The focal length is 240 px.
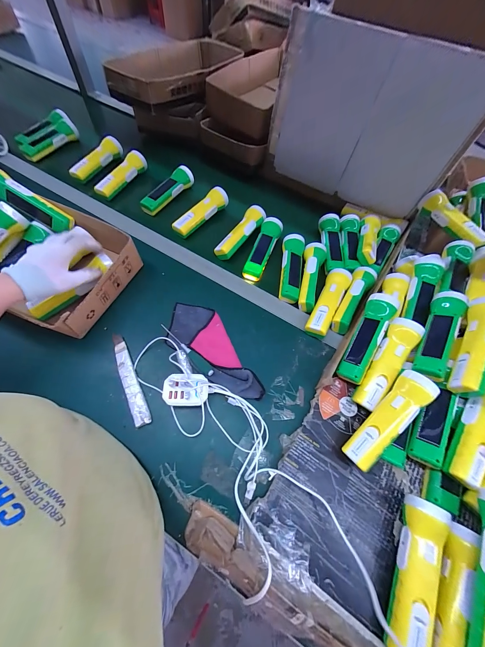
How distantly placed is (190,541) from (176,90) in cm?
105.3

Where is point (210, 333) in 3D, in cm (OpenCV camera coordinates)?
(-6.2, 2.0, 47.0)

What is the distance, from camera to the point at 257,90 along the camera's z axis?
89.0cm

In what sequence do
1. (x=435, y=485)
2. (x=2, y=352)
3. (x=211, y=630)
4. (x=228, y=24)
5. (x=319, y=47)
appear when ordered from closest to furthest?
(x=435, y=485), (x=2, y=352), (x=319, y=47), (x=211, y=630), (x=228, y=24)

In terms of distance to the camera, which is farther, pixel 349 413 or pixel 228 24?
pixel 228 24

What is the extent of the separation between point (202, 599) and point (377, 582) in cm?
84.4

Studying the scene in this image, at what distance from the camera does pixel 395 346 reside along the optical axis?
1.366ft

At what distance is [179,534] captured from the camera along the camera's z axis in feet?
1.125

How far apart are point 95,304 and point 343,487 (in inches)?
20.18

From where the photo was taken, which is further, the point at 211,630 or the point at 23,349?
the point at 211,630

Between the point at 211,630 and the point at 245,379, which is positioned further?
the point at 211,630

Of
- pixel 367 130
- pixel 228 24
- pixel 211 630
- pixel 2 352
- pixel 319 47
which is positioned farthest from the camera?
pixel 228 24

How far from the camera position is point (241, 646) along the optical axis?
2.665ft

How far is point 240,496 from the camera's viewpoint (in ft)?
1.191

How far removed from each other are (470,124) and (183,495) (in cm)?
100.4

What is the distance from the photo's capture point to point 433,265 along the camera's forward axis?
47.9 centimetres

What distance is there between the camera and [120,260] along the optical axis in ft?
1.517

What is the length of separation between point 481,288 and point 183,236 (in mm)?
636

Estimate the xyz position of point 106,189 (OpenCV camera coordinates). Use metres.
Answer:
(-0.356, -0.351, 0.636)

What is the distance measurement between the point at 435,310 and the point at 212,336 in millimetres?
409

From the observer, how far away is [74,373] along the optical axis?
0.445m

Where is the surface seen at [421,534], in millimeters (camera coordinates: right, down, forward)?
(236, 279, 321)

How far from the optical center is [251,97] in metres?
0.899
